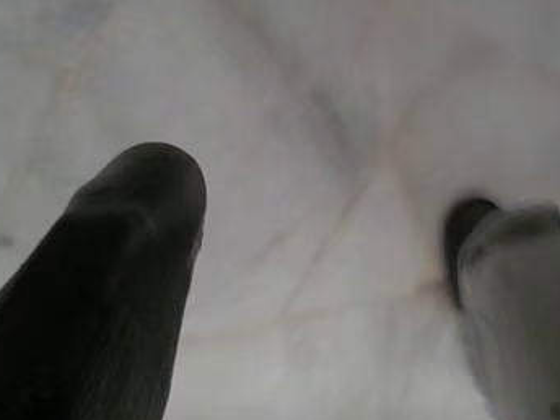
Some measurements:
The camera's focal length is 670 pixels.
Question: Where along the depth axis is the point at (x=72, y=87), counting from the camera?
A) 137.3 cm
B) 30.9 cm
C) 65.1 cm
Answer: C) 65.1 cm

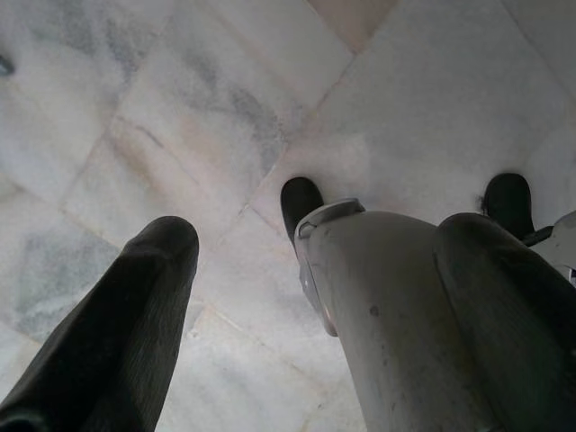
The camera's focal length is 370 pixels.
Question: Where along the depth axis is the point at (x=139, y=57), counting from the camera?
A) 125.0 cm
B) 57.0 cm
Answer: B) 57.0 cm

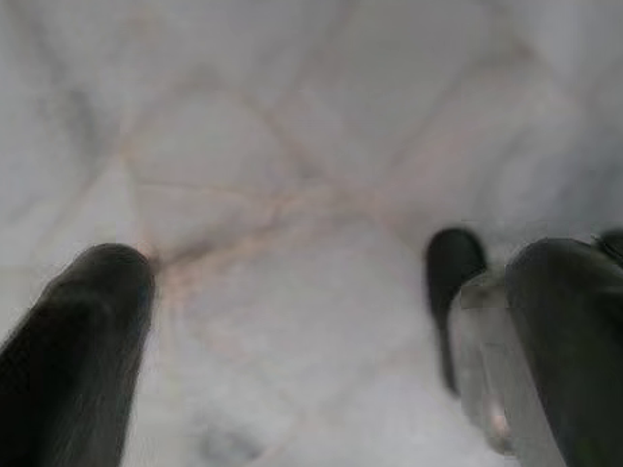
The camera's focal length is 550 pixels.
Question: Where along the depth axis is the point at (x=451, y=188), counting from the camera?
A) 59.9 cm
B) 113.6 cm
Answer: A) 59.9 cm

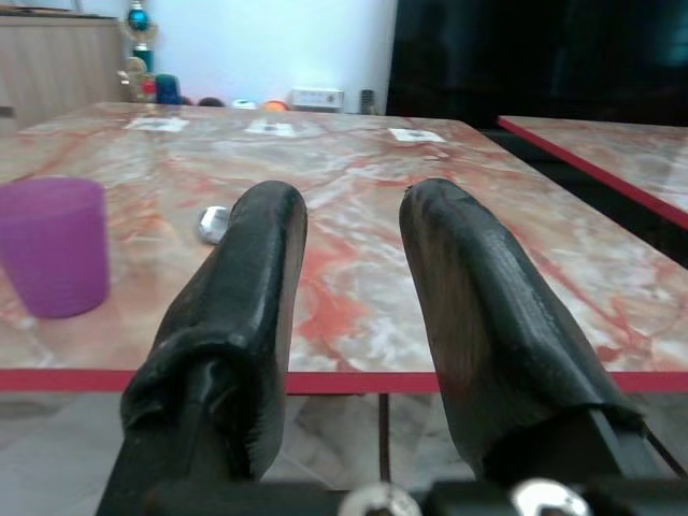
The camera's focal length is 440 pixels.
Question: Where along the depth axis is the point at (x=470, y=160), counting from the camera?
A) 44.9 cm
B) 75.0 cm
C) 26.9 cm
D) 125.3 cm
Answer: B) 75.0 cm

